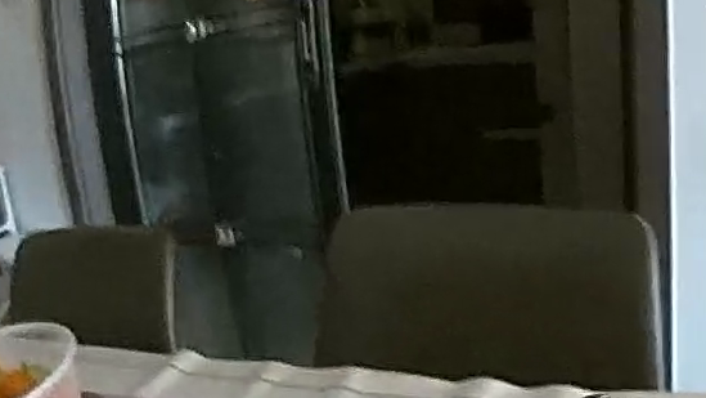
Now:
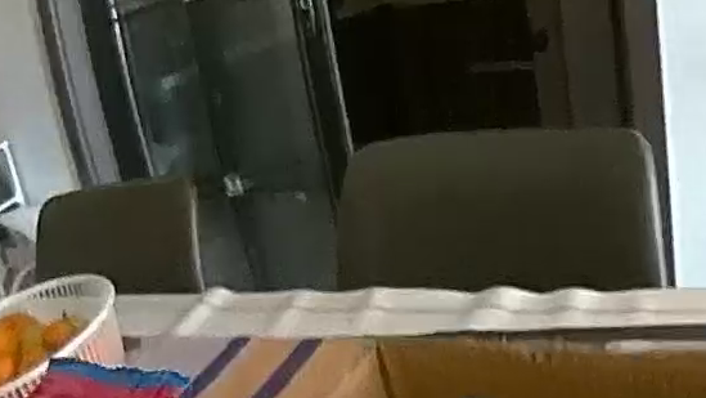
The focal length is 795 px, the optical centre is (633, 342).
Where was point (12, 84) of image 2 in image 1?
[11, 108]
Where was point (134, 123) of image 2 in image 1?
[130, 161]
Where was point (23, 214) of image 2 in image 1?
[11, 244]
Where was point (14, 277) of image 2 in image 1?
out of view
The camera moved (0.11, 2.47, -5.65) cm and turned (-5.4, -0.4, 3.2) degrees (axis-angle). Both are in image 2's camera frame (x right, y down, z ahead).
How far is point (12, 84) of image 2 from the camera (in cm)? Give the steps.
In image 1: (11, 108)
Lens distortion: too large to triangulate
Depth by eye ≈ 156.4 cm
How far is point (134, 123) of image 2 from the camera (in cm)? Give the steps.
In image 1: (130, 161)
Lens distortion: too large to triangulate
Depth by eye ≈ 168.9 cm
